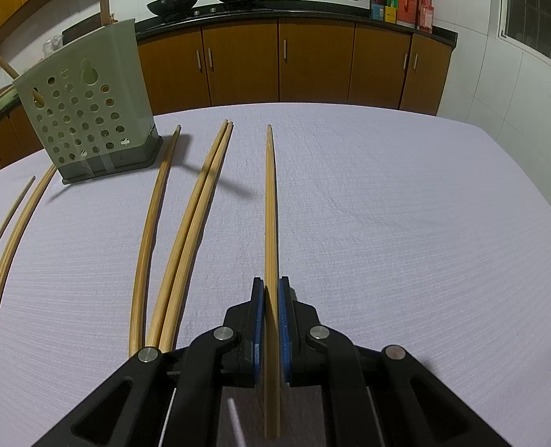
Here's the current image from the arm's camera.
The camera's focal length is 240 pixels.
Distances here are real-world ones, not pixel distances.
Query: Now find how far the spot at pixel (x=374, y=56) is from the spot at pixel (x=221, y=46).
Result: 0.861 metres.
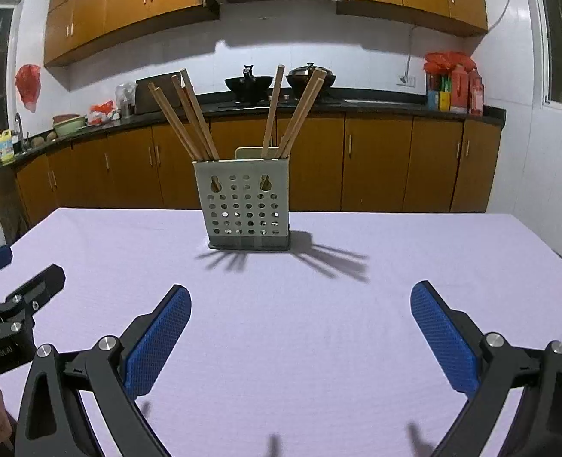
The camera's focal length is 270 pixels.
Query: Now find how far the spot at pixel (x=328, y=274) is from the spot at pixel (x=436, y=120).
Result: 1.488 metres.
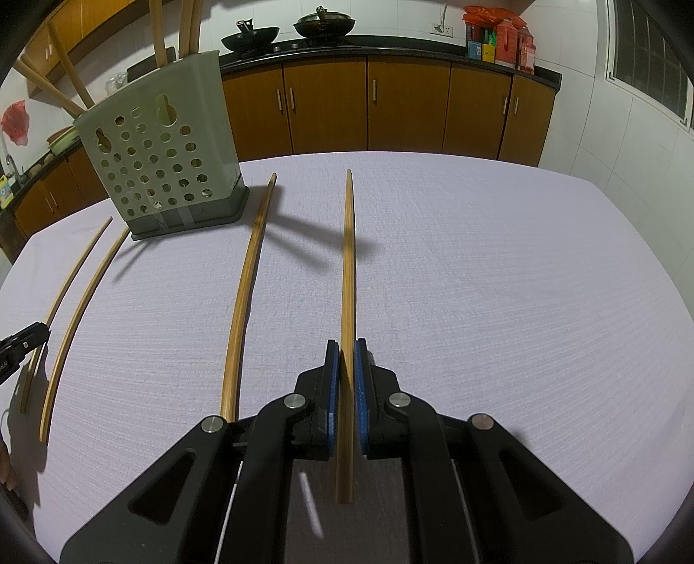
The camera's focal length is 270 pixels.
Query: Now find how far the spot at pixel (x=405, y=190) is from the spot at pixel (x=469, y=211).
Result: 0.064 metres.
